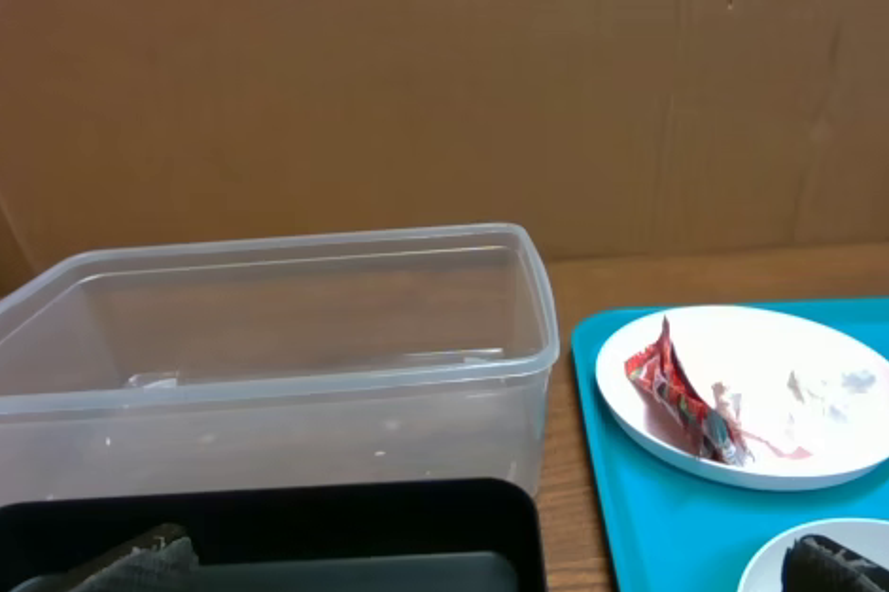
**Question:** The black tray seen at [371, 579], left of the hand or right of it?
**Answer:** left

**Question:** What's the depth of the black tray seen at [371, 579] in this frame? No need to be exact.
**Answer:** 0.29 m

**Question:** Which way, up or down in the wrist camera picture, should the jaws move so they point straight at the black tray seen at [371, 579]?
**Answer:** down

